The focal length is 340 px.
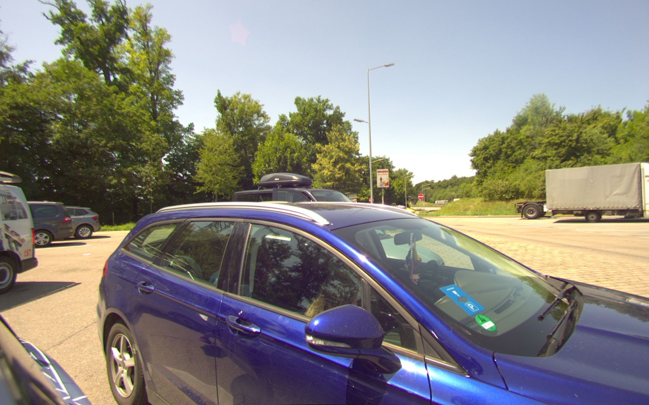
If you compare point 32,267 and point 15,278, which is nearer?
point 15,278

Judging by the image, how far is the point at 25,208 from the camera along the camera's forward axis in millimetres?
6438

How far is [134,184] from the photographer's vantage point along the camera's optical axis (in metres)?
29.6

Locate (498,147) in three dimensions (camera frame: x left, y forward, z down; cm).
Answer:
(-2456, 4618, -711)

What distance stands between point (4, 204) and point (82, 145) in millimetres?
25094

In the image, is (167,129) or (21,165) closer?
(21,165)

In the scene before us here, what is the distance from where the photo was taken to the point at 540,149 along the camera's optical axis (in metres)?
39.3

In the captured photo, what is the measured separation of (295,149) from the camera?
118ft

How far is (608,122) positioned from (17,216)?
5037 centimetres

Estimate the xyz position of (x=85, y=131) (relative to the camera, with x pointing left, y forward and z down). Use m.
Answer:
(17.40, 25.01, -5.06)

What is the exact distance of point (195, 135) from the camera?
48.0 m

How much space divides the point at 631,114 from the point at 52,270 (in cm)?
5067

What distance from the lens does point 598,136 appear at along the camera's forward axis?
35.8 metres

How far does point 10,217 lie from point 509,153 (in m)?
49.5

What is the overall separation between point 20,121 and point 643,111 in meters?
56.9

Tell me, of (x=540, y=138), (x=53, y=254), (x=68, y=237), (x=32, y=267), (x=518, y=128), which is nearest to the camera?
(x=32, y=267)

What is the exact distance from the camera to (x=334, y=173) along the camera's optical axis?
77.7 ft

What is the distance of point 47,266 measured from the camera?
28.7 ft

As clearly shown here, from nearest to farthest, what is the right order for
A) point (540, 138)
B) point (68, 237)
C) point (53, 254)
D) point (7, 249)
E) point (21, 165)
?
point (7, 249)
point (53, 254)
point (68, 237)
point (21, 165)
point (540, 138)

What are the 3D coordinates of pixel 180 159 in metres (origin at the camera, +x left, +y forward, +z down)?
(15.98, 38.78, -4.70)

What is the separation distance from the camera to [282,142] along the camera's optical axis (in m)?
37.3

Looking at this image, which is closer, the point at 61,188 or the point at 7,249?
the point at 7,249

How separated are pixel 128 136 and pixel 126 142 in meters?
0.95
